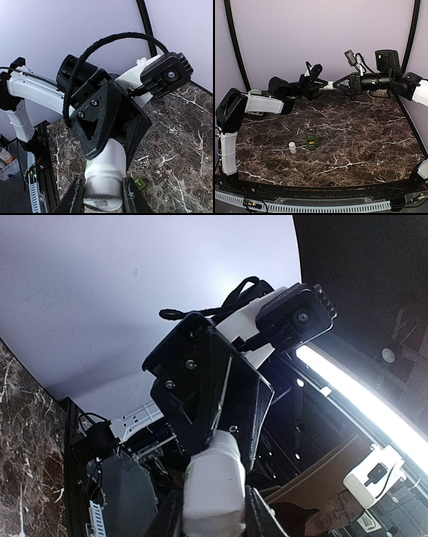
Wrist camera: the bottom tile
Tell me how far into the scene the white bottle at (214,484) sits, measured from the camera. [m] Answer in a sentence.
The white bottle at (214,484) sits 0.085 m from the camera.
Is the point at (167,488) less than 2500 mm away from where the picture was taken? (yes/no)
no
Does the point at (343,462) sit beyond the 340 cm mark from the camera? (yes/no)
no
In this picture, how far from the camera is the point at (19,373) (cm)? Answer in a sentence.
Measured from the camera, the point at (19,373) is 44.4 cm away.
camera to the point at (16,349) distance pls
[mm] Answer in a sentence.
Looking through the camera, the point at (16,349) is about 500 mm away.
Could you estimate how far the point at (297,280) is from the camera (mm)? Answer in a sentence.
The point at (297,280) is at a depth of 777 mm.
